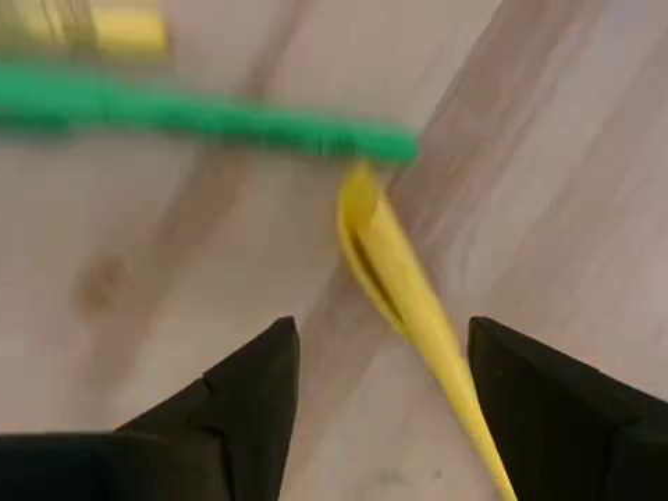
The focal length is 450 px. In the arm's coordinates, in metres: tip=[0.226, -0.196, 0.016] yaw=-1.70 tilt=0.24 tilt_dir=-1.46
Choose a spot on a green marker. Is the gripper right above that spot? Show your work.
Green marker: at (155, 107)
Where the gripper would land: (354, 296)
Gap right in the picture ≈ -0.048 m
Gap up in the picture ≈ 0.052 m
Picture right, in the arm's axes = (cos(yaw), sin(yaw)) = (cos(-1.70), sin(-1.70)) = (-0.129, -0.992)
Picture up, in the arm's axes = (-sin(yaw), cos(yaw)) = (0.992, -0.129)
Move = gap right * picture right + gap up * picture up = -0.048 * (-0.129, -0.992) + 0.052 * (0.992, -0.129) = (0.058, 0.041) m
Target = tip + move = (0.226, -0.196) + (0.058, 0.041) = (0.284, -0.155) m
Length of the move = sqrt(0.058^2 + 0.041^2) = 0.071 m
Lined up (within 0.02 m)? 0.071 >= 0.02, so no
